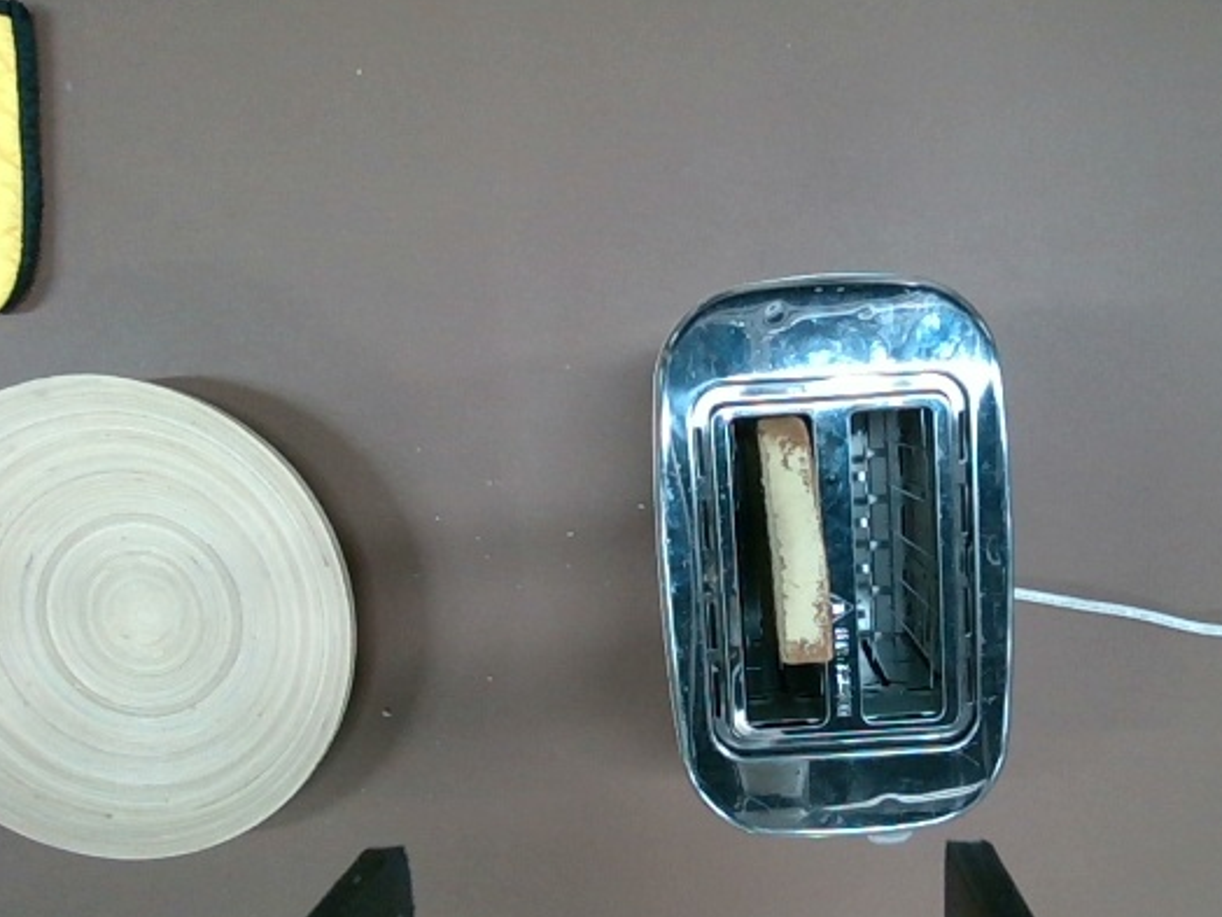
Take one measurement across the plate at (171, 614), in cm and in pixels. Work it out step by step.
Actual span ≈ 29.8 cm
Edges: (172, 390), (172, 855)
Apparent span = 855 − 390 = 465 px
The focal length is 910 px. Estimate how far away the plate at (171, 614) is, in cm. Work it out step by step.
Depth = focal length × actual span ÷ apparent span = 910 × 29.8 ÷ 465 = 58.3 cm
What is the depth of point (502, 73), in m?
0.545
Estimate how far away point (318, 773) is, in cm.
60.6
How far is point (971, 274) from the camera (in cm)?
55.6
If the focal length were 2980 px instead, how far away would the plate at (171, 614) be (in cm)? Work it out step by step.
Depth = focal length × actual span ÷ apparent span = 2980 × 29.8 ÷ 465 = 191.0 cm
